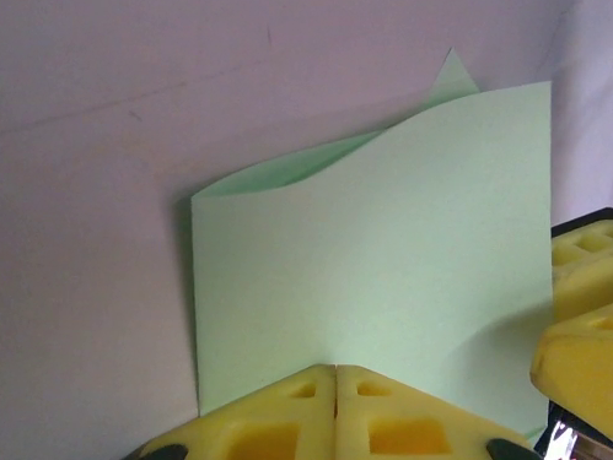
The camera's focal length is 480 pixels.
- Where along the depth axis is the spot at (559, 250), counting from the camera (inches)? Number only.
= 5.5
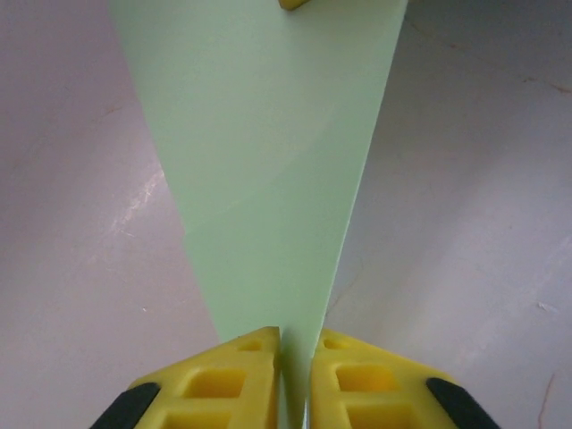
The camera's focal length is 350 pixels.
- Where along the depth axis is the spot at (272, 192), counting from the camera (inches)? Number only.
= 4.6
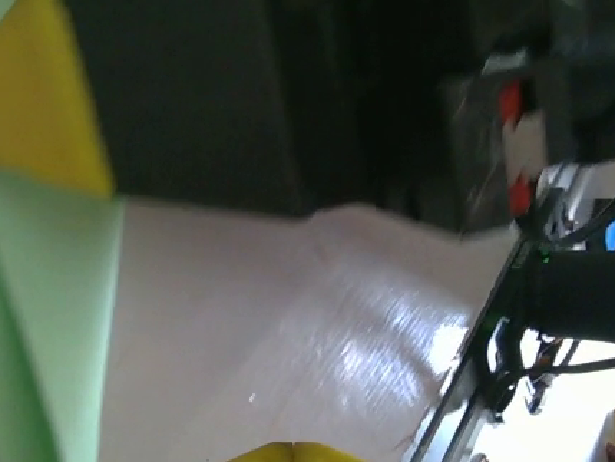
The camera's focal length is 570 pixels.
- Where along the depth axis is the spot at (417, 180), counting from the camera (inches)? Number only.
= 3.8
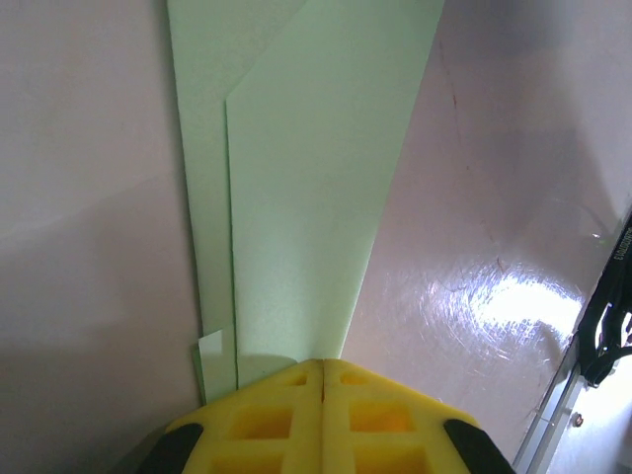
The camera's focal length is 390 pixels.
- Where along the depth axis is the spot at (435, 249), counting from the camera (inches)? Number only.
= 4.9
